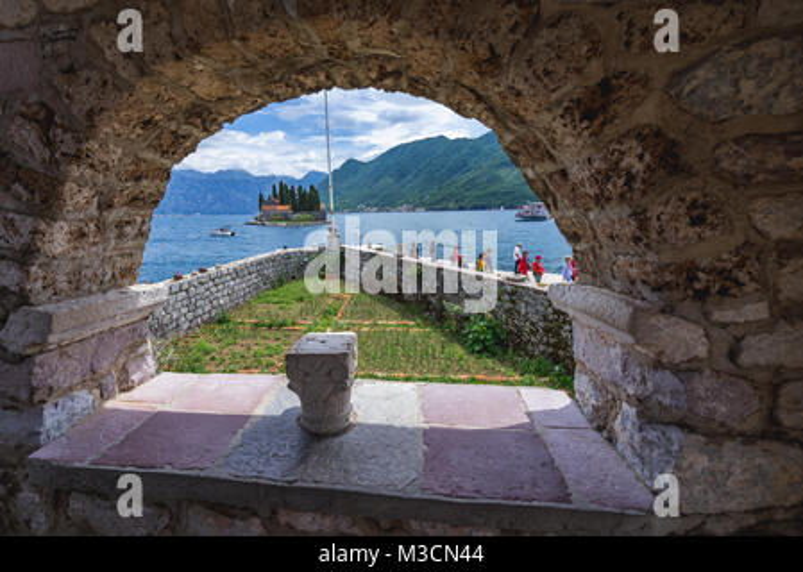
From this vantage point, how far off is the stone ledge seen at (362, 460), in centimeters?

In camera coordinates, the stone ledge seen at (362, 460) has a depth of 155.9 cm.

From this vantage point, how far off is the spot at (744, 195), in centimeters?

In camera coordinates, the spot at (744, 195) has a depth of 135.4 cm.

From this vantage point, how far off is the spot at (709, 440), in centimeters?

In camera coordinates, the spot at (709, 440) has a depth of 140.6 cm.

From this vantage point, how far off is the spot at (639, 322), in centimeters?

In camera coordinates, the spot at (639, 322) has a depth of 141.0 cm.

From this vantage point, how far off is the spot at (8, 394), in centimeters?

In camera coordinates, the spot at (8, 394) has a depth of 158.8 cm.

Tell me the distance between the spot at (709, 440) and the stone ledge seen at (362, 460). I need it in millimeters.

The distance separating the spot at (709, 440) and the stone ledge seen at (362, 460) is roughly 1116 mm.

